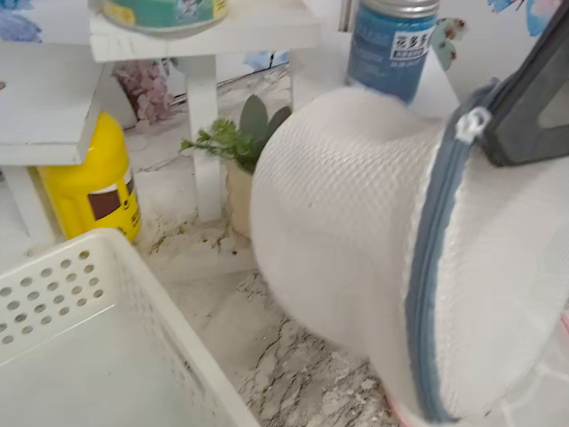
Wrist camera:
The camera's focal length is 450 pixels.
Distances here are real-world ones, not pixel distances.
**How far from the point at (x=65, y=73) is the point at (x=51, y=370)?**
9.0in

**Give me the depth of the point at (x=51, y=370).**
14.5in

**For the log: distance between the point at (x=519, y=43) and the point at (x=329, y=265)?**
24.5in

